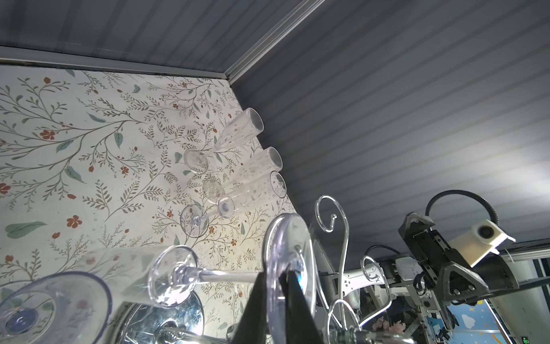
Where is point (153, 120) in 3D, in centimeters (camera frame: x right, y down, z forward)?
(-28.3, -11.3, 44.8)

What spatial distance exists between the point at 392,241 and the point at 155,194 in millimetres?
880

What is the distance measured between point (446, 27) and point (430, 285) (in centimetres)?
64.9

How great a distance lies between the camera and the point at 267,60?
0.764 m

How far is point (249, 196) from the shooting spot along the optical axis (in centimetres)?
34.9

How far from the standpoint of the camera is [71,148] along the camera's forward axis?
12.29 inches

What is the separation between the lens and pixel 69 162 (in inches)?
12.00

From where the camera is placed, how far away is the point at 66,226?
0.278 metres

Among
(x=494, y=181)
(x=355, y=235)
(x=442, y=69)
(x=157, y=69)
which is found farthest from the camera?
(x=355, y=235)

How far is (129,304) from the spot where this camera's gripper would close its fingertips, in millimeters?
338

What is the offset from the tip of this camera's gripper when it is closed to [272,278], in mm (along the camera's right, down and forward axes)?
(0, -6, -7)

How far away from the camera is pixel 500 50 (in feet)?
1.730

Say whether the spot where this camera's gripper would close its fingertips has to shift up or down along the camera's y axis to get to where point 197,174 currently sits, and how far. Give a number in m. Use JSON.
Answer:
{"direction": "up", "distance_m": 0.046}

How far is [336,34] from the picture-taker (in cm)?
65.3

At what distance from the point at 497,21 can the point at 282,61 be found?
610mm

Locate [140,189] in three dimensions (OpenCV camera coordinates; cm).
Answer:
(-26.3, 3.2, 37.5)

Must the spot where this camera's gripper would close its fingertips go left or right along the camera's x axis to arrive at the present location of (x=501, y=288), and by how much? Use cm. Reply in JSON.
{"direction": "right", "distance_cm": 39.2}

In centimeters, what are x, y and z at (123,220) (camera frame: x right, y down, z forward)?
(-26.5, 7.9, 33.5)

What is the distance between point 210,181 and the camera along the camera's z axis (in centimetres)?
51.8

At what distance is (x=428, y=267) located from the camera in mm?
360

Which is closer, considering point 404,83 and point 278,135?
point 404,83

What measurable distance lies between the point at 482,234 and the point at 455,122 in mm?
419

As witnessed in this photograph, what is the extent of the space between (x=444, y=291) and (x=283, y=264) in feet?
1.243

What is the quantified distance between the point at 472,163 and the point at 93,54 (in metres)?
1.074

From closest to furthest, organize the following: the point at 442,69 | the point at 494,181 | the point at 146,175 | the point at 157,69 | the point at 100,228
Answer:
the point at 100,228 < the point at 146,175 < the point at 157,69 < the point at 442,69 < the point at 494,181

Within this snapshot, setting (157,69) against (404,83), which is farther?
(404,83)

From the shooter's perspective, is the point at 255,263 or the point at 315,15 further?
the point at 315,15
